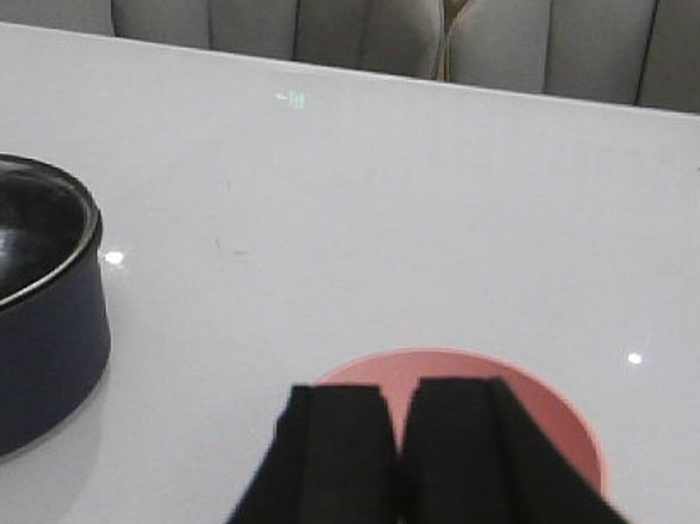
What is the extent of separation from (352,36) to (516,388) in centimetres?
88.0

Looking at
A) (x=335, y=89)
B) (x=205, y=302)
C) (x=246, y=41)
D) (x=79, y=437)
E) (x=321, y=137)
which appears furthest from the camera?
(x=246, y=41)

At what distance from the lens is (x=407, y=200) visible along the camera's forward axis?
0.665 meters

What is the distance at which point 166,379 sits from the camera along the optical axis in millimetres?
480

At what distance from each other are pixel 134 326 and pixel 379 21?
735 mm

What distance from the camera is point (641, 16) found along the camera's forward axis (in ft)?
3.551

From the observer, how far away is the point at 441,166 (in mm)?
720

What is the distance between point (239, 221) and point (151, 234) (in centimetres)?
6.5

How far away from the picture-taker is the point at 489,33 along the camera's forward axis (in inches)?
42.11

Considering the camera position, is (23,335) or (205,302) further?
(205,302)

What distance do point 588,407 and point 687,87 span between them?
0.741 metres

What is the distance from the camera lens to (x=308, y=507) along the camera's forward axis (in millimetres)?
92

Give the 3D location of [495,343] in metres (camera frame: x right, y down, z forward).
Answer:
(0.088, 0.049, 0.509)

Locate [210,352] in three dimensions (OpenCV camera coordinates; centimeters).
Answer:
(-8.1, 5.3, 49.9)

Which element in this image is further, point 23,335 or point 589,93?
point 589,93

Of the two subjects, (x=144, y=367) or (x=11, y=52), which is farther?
(x=11, y=52)

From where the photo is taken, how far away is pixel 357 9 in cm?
117.1

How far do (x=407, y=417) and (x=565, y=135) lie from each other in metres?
0.710

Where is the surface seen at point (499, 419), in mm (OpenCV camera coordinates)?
(19, 20, 108)

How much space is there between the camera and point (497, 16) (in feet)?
3.503

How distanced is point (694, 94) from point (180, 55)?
2.119ft

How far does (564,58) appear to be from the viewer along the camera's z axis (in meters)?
1.107

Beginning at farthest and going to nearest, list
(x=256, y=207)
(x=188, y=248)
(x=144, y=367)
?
(x=256, y=207) → (x=188, y=248) → (x=144, y=367)
